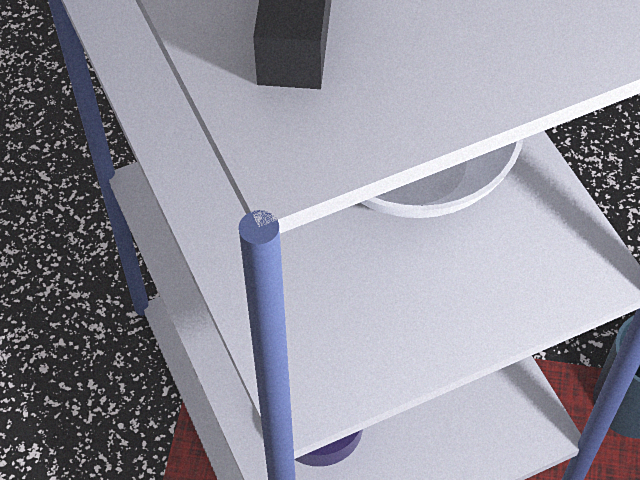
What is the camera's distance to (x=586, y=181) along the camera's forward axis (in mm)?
1157

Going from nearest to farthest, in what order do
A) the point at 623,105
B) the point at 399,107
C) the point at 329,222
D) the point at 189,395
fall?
the point at 399,107 < the point at 329,222 < the point at 189,395 < the point at 623,105

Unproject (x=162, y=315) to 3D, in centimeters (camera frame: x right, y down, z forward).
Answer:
(-14.0, 6.7, 106.8)

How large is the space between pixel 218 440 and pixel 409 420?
258 mm

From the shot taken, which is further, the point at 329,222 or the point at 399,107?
the point at 329,222

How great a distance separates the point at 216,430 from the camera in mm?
1009

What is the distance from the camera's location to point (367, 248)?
63.2 centimetres

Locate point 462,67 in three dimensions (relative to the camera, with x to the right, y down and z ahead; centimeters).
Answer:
(5.2, -6.3, 43.7)

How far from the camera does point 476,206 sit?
0.645 metres

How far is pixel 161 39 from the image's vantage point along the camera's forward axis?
44.5 centimetres

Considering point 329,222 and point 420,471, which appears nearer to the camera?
point 329,222

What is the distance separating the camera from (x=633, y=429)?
0.998 meters

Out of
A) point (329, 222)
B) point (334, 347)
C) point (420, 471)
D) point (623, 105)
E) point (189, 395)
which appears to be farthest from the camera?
point (623, 105)

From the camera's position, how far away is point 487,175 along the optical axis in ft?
2.087

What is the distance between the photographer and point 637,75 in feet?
1.424

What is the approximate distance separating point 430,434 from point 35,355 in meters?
0.422

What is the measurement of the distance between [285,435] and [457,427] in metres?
0.283

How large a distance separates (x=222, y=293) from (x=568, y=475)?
327 millimetres

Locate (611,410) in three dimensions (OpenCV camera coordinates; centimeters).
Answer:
(17.5, 10.2, 72.2)

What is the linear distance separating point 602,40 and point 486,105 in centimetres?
5.4

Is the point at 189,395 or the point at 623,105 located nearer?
the point at 189,395

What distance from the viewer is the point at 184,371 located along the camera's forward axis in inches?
40.89

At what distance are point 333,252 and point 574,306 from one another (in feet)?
0.416
